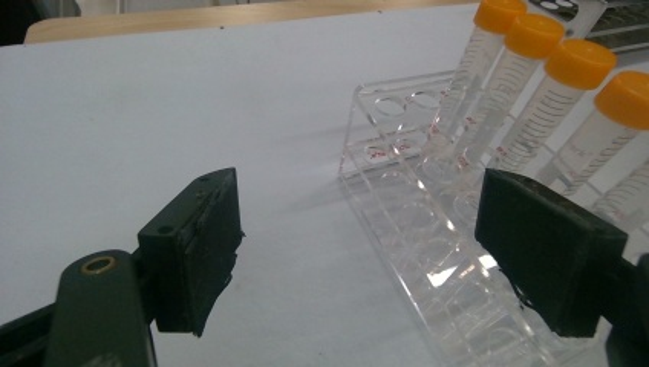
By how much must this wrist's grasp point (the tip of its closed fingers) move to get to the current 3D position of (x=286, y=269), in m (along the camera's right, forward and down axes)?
(-0.031, 0.075, 0.043)

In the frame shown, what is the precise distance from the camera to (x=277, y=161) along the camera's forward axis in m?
0.24

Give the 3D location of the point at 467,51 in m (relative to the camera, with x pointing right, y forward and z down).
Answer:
(0.075, 0.170, -0.068)

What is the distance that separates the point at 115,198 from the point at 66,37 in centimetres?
26.3

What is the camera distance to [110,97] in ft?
0.88

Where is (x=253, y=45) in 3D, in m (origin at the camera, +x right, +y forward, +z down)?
(-0.072, 0.341, -0.142)

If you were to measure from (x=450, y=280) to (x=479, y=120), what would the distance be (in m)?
0.09

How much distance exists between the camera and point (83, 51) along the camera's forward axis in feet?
1.01

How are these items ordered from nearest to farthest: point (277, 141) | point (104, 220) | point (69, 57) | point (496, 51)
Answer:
point (496, 51) < point (104, 220) < point (277, 141) < point (69, 57)

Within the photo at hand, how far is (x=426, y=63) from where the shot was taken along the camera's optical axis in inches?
13.73

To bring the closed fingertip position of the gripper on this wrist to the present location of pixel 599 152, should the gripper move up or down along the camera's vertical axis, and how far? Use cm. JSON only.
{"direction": "up", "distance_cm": 1.8}

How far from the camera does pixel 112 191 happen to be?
0.21 metres

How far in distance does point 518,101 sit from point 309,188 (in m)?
0.23

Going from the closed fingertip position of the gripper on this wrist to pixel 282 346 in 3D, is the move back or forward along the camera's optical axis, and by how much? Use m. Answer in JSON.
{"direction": "forward", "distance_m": 0.049}

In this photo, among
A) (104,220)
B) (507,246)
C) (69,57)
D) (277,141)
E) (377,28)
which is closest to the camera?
(507,246)

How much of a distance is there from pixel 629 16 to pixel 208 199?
0.47 m

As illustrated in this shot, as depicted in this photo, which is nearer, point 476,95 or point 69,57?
point 476,95

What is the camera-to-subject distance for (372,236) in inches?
8.12

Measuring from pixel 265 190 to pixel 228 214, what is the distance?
133 millimetres

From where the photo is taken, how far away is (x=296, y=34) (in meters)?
0.37

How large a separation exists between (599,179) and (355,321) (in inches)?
8.98

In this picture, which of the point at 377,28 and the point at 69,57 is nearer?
the point at 69,57

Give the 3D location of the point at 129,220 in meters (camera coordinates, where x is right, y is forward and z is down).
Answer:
(-0.116, 0.197, 0.023)

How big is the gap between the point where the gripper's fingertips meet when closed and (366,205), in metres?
0.11

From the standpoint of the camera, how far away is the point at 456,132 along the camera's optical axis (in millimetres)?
170

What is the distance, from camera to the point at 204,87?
0.29m
